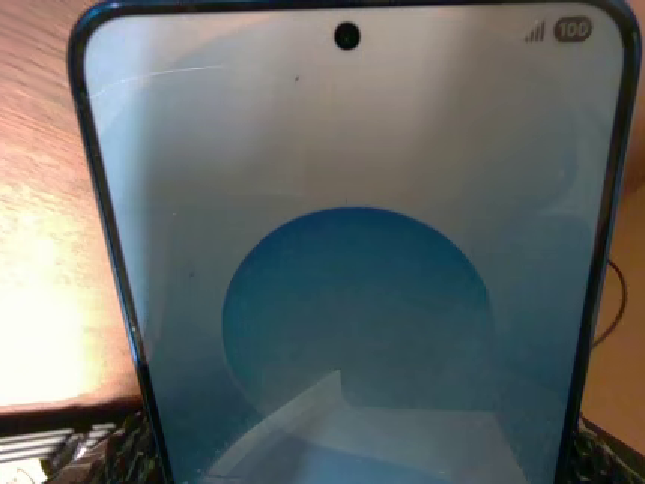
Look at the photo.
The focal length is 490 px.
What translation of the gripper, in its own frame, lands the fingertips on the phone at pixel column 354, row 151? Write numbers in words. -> Zero centimetres left, six centimetres up, zero centimetres back.
